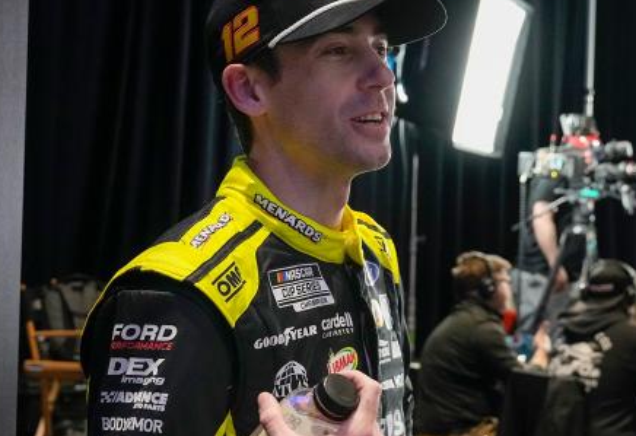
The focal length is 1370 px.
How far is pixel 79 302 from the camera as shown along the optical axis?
673 cm

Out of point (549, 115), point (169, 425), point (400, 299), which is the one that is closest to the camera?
point (169, 425)

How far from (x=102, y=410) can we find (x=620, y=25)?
888 centimetres

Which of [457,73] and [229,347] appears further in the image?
[457,73]

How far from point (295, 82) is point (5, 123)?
0.33m

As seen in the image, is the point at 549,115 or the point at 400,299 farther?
the point at 549,115

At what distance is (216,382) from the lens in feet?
3.81

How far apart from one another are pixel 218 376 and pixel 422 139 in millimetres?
7306

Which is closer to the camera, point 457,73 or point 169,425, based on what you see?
point 169,425

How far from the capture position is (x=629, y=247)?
31.6 feet

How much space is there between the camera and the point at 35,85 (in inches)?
268

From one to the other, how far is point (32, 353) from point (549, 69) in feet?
14.2

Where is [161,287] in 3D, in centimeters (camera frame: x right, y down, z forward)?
(-13, 6, 117)

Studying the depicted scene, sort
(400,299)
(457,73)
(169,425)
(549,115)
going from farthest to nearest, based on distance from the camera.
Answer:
(549,115)
(457,73)
(400,299)
(169,425)

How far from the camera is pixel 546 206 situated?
6.27m

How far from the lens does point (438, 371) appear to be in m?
4.97

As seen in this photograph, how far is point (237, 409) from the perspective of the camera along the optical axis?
47.2 inches

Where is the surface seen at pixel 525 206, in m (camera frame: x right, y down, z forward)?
(1.06, -0.06, 6.95)

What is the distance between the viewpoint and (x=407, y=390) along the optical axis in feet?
4.79

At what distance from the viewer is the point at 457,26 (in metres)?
5.70

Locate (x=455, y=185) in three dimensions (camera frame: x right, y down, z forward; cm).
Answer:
(88, -20, 869)

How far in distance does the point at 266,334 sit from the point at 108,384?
0.48ft

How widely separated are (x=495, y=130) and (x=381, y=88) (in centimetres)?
511
